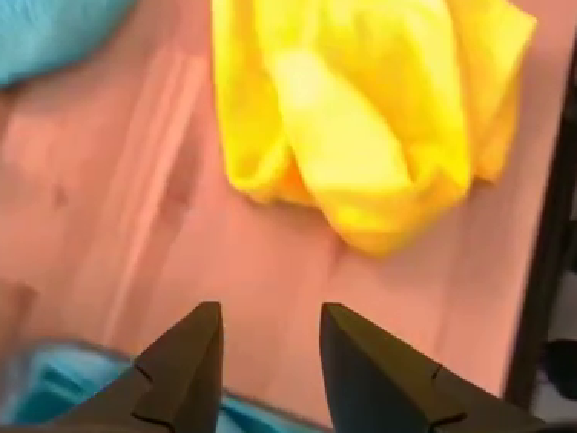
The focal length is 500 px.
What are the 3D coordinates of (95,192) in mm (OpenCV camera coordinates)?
(-105, -13, 261)

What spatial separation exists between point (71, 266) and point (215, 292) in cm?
7.8

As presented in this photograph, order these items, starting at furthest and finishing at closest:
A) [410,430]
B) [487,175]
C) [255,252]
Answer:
1. [487,175]
2. [255,252]
3. [410,430]

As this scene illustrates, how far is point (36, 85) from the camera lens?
260 millimetres

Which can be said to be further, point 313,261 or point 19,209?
point 313,261

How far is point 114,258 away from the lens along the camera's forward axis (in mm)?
258

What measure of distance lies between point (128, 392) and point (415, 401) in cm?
3.8

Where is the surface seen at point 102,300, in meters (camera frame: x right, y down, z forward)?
(-0.099, 0.044, 0.253)

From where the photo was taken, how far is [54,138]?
0.26 metres

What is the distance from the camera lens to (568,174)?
0.34 metres

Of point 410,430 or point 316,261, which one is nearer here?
point 410,430

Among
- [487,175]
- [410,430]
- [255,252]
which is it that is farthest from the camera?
[487,175]

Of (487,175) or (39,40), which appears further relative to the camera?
(487,175)

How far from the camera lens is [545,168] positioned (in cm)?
34.4

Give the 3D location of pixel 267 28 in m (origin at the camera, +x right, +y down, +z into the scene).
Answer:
(-0.013, -0.107, 0.290)

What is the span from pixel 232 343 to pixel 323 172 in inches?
4.09

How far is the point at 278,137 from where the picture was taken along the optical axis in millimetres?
276

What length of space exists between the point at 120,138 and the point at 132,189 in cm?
2.9

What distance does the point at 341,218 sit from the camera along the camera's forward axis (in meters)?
0.26

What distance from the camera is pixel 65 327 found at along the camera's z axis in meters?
0.24

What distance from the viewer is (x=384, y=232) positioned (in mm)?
265

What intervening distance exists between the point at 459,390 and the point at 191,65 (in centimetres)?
25.7

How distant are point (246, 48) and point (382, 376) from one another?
9.68 inches
